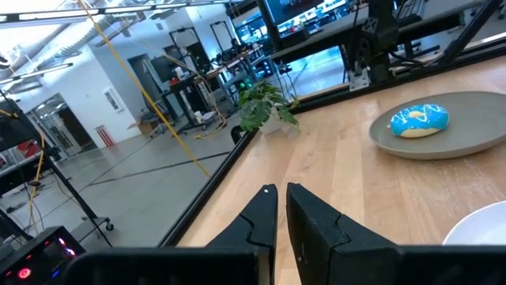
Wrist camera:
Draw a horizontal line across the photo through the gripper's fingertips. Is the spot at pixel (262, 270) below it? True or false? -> true
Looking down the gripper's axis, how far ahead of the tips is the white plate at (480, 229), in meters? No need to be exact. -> 0.09
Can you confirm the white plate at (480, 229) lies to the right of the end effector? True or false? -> true
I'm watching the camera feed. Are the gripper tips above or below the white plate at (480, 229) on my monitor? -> above
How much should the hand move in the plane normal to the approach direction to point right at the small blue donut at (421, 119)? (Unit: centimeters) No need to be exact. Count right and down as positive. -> (25, 4)
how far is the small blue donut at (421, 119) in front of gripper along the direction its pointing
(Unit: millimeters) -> 291
